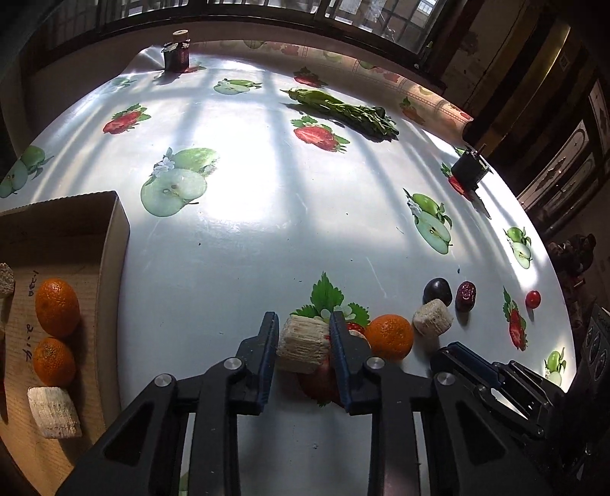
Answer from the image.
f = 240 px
Which is the more distant of the counter near [266, 228] and the pale rough cube near [300, 345]? Tell me briefly. -> The farther one is the counter.
From the camera, how far is the spot at pixel [427, 253] (millimetres)? Roughly is fine. Tell me briefly. -> That's 210 millimetres.
In this picture, how far from the camera is the spot at pixel [216, 322] (millimetres)? Roughly is fine. Tell me briefly. -> Maybe 129 millimetres.
Depth to the spot at pixel [257, 134], please. (Unit: millimetres) Roughly is fine. Tell me briefly. -> Maybe 235 millimetres.
camera to the spot at pixel [492, 330] distance pls
(Unit: millimetres) Roughly is fine. Tell me briefly. -> Maybe 187 millimetres.
Looking at this photo, would you say the spot at pixel [129, 166] is nearer to the camera than the spot at pixel [387, 134]? (yes/no) -> yes
